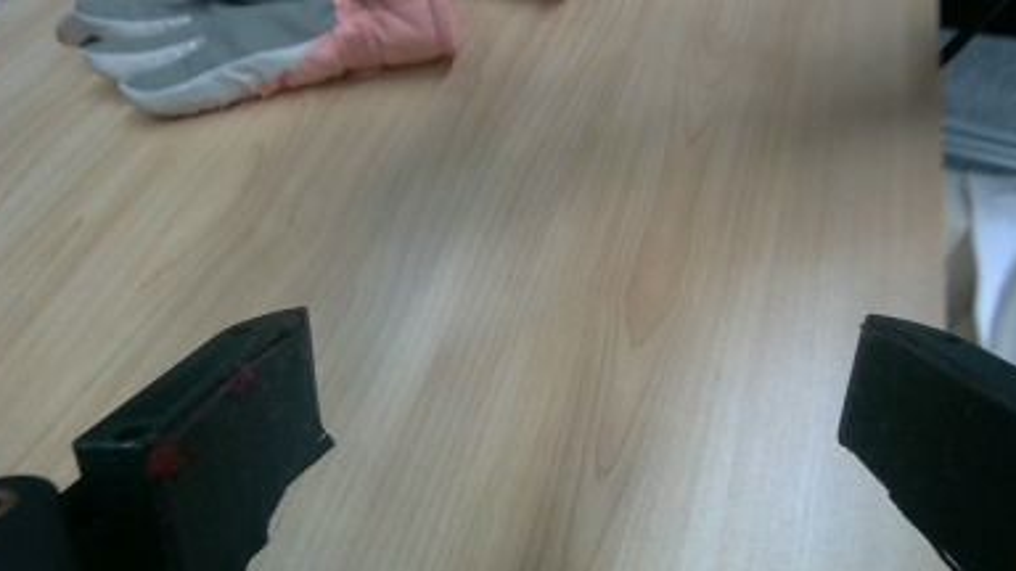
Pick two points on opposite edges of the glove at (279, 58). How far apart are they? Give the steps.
True size ≈ 18.9 cm
Edge pixels: (88, 58), (432, 58)
Size in pixels = 432 − 88 = 344 px
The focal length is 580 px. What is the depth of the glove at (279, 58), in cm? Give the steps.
Depth = focal length × true size / size in pixels = 580 × 18.9 / 344 = 31.9 cm
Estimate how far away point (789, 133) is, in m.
0.309
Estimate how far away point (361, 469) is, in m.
0.222
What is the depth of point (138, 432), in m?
0.060
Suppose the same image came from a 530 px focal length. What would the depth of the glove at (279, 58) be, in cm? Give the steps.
Depth = focal length × true size / size in pixels = 530 × 18.9 / 344 = 29.1 cm
